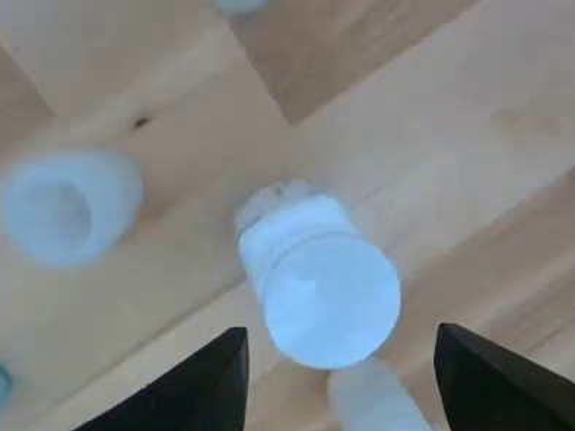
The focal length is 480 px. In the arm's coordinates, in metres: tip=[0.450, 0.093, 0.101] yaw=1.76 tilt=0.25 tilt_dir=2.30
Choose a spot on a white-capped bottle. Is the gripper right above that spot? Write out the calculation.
White-capped bottle: at (320, 292)
Going straight down, the gripper lands at: (318, 316)
Gap right in the picture ≈ 0.000 m
Gap up in the picture ≈ 0.006 m
Picture right, in the arm's axes = (cos(yaw), sin(yaw)) = (cos(1.76), sin(1.76)) = (-0.188, 0.982)
Picture up, in the arm's axes = (-sin(yaw), cos(yaw)) = (-0.982, -0.188)
Move = gap right · picture right + gap up · picture up = 0.000 · (-0.188, 0.982) + 0.006 · (-0.982, -0.188) = (-0.006, -0.001) m
Goal = tip + move = (0.450, 0.093) + (-0.006, -0.001) = (0.444, 0.092) m
Length of the move = √((-0.006)² + (-0.001)²) = 0.006 m
Lined up (within 0.02 m)? 0.006 < 0.02, so yes
